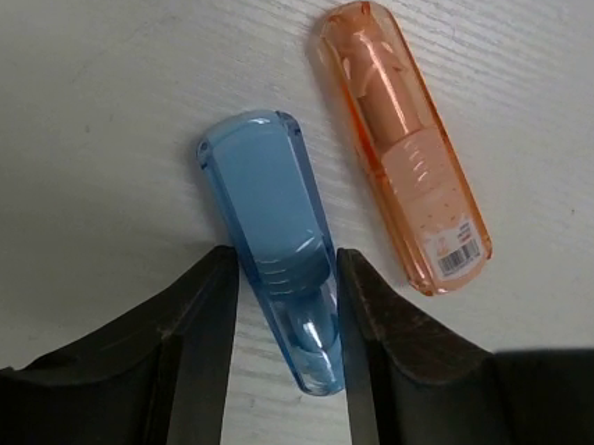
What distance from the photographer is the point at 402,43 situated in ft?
0.449

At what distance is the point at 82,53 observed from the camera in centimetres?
12.8

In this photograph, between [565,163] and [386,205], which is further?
[565,163]

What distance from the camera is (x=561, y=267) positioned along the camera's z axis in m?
0.179

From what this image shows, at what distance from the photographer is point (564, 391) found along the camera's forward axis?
3.3cm

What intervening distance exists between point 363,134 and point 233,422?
0.094m

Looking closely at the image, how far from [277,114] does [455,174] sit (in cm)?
5.1

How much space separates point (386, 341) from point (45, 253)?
0.316 ft

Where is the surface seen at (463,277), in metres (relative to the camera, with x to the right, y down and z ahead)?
(0.048, 0.016, 0.156)

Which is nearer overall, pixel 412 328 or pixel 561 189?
pixel 412 328

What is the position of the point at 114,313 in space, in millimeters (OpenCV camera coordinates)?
(-49, 24, 148)

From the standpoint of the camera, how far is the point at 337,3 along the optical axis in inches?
5.46

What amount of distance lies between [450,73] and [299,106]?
0.045 meters

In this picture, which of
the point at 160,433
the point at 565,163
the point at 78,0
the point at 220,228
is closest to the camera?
the point at 160,433

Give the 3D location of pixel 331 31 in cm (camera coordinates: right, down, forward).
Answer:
(0.9, -4.8, 13.5)

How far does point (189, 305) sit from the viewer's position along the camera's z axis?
10.2cm

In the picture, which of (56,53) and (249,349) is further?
(249,349)

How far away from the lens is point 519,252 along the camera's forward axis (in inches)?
6.84

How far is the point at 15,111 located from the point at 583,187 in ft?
0.544

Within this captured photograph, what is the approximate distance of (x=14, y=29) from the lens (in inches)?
4.87

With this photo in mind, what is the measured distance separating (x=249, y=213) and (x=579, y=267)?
0.382 ft

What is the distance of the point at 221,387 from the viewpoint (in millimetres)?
127

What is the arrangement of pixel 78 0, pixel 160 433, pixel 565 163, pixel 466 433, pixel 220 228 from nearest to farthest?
pixel 466 433 → pixel 160 433 → pixel 78 0 → pixel 220 228 → pixel 565 163
